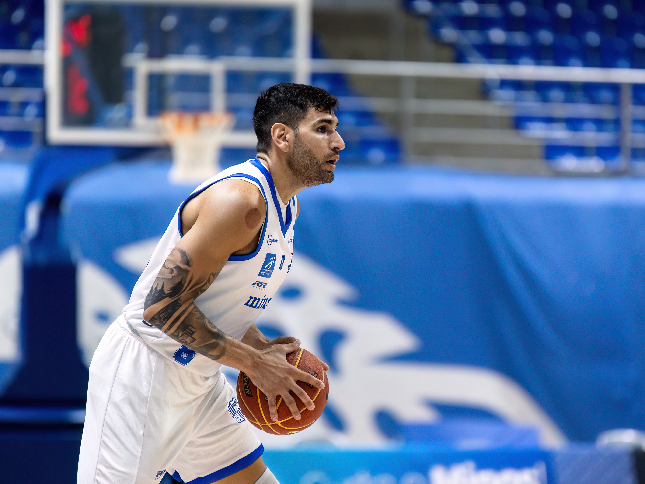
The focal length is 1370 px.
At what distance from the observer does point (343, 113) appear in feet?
62.0

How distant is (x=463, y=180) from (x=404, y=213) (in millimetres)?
1377

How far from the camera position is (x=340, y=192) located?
12.6m

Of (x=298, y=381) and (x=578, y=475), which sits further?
(x=578, y=475)

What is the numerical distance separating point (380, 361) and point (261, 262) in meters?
7.24

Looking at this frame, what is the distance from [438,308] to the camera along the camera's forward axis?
12188mm

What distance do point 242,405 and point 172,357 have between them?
1.70 ft

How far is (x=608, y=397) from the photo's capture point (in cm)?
1221

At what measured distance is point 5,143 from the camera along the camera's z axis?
1731 centimetres

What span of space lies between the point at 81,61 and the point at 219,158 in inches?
66.5

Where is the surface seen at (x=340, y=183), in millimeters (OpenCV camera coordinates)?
(171, -561, 13095)

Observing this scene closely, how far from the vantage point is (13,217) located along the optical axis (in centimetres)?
1225

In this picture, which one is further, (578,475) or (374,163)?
(374,163)

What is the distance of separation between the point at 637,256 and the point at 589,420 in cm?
158

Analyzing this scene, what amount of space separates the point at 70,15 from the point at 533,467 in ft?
23.1

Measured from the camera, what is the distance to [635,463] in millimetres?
9438

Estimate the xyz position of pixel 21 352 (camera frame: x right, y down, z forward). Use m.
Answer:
(-2.49, 0.91, 11.33)

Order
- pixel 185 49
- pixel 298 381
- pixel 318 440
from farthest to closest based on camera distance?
1. pixel 185 49
2. pixel 318 440
3. pixel 298 381

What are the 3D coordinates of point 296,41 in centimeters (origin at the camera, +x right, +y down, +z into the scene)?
(-28, -213, 1455)

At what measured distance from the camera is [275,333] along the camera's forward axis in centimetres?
1193

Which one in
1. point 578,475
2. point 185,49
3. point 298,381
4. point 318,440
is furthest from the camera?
point 185,49

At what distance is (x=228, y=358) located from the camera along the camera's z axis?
4580 mm

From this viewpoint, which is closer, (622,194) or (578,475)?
(578,475)
